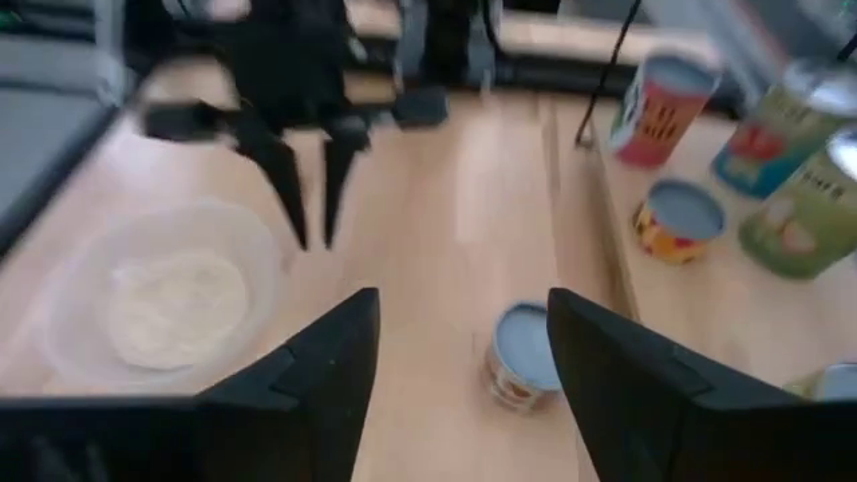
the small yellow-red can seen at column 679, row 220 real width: 55 millimeters.
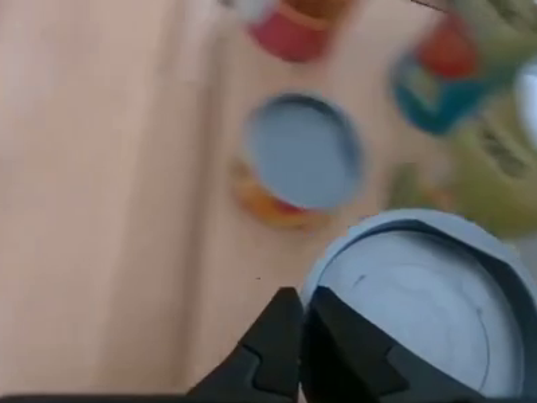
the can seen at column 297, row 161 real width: 62 millimeters.
